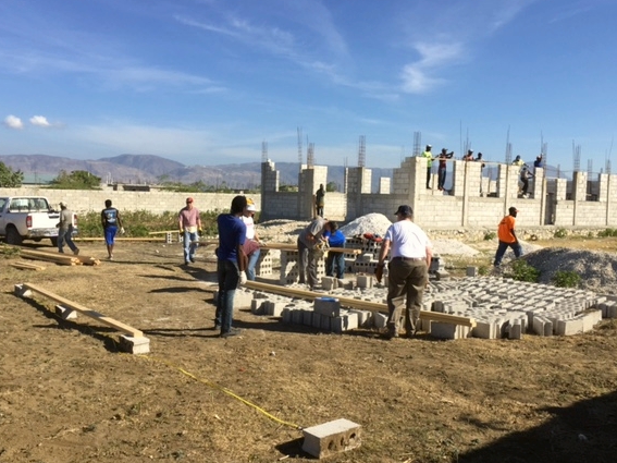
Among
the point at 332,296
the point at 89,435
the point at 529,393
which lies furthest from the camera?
the point at 332,296

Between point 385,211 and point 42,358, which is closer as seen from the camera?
point 42,358

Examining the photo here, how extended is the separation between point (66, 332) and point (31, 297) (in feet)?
9.25

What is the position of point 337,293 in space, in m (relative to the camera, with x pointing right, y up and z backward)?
(0.51, -1.08, -10.42)

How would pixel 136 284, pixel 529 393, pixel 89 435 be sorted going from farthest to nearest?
pixel 136 284 → pixel 529 393 → pixel 89 435

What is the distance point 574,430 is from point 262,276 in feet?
30.1

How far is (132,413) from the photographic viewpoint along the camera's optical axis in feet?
16.3

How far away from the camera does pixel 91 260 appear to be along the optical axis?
46.5 ft

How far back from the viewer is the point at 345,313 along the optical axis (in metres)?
8.46

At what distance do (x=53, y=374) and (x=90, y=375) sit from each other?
385 mm

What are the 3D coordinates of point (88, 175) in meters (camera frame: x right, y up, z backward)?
(-17.71, 4.47, -48.12)

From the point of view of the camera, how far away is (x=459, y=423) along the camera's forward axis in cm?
494

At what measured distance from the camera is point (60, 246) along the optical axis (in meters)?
15.5

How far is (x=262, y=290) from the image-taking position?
10.7 metres

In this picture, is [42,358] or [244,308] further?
[244,308]

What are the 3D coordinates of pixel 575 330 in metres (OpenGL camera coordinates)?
(3.74, -1.39, -8.37)

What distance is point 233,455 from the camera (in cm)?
424

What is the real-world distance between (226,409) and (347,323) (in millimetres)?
3273

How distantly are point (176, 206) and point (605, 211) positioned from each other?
75.0 feet

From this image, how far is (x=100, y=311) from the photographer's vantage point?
361 inches

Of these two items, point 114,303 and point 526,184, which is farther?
point 526,184

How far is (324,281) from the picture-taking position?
1111 centimetres

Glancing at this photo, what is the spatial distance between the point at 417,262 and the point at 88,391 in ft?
13.3
